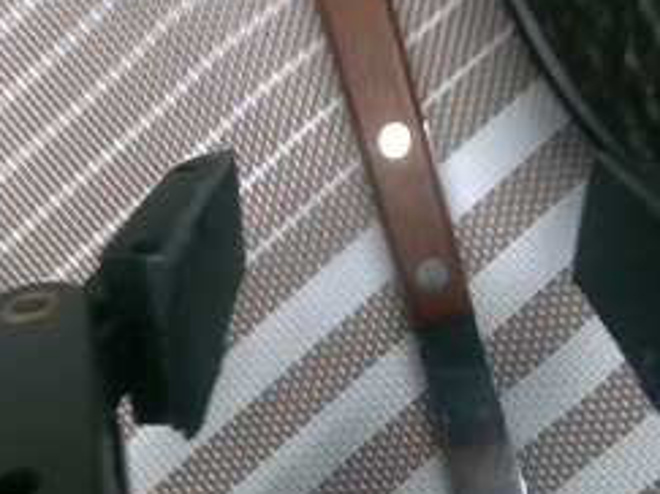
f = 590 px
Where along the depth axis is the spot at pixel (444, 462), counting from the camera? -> 122mm
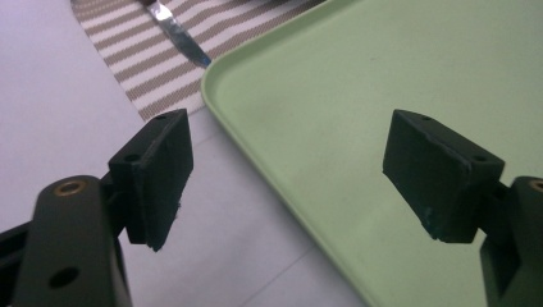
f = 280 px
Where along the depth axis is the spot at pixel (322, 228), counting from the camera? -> 149mm
